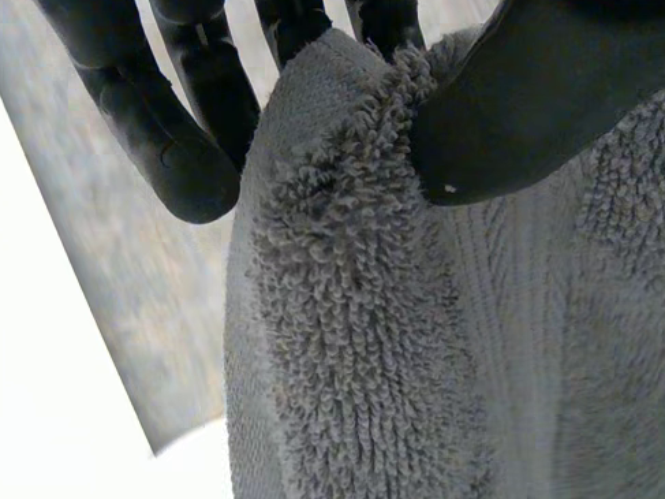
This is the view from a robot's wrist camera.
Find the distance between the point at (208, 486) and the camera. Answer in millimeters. 515
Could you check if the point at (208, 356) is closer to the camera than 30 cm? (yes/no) no
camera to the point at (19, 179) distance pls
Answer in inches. 23.1
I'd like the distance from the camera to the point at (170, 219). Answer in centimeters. 62.7
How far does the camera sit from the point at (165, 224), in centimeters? 62.7
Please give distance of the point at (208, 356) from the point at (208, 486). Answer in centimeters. 16.2
